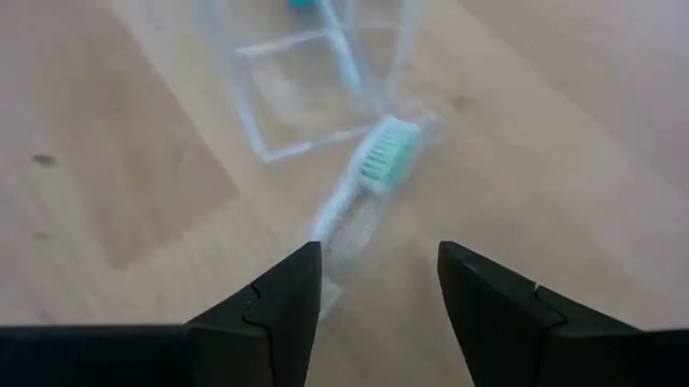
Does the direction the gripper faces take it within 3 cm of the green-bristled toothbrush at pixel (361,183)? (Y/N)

Y

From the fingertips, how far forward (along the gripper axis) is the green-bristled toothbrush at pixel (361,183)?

3.2 cm

